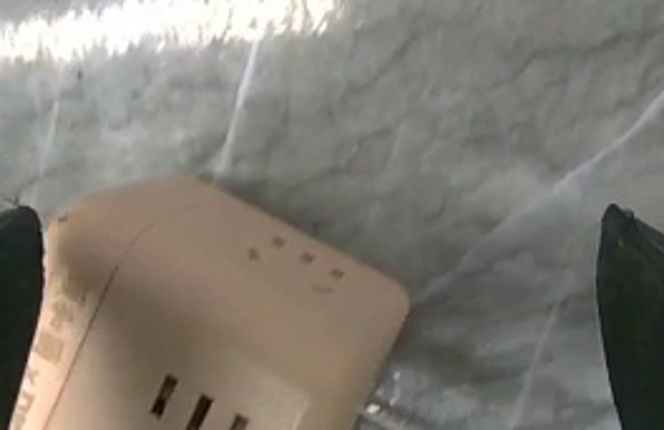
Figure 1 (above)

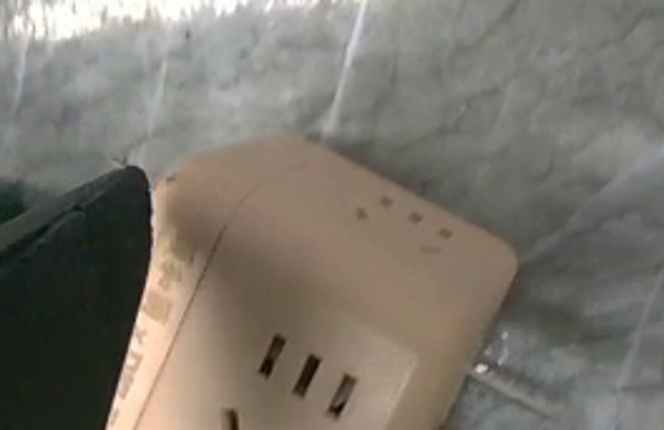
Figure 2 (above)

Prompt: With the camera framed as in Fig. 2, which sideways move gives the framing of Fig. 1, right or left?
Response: right

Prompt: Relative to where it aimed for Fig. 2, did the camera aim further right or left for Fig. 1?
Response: right

